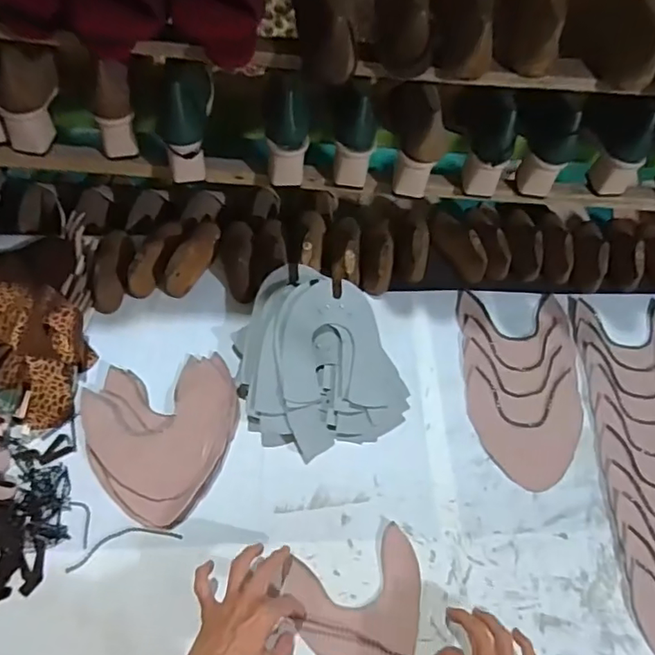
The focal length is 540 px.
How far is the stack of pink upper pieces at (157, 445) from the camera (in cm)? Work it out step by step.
Endpoints: (187, 359), (186, 517)
True size ≈ 20.2 cm
Size in the image = sqrt((187 - 186)^2 + (517 - 359)^2) = 158 px
Distance = focal length * true size / size in the image = 540 * 20.2 / 158 = 69.0 cm
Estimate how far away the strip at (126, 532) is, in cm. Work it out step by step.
Endpoints: (65, 571), (182, 535)
True size ≈ 14.6 cm
Size in the image = sqrt((182 - 65)^2 + (571 - 535)^2) = 122 px
Distance = focal length * true size / size in the image = 540 * 14.6 / 122 = 64.6 cm
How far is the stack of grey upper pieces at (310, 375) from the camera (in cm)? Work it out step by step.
Endpoints: (307, 266), (307, 462)
True size ≈ 26.0 cm
Size in the image = 462 - 266 = 196 px
Distance = focal length * true size / size in the image = 540 * 26.0 / 196 = 71.6 cm
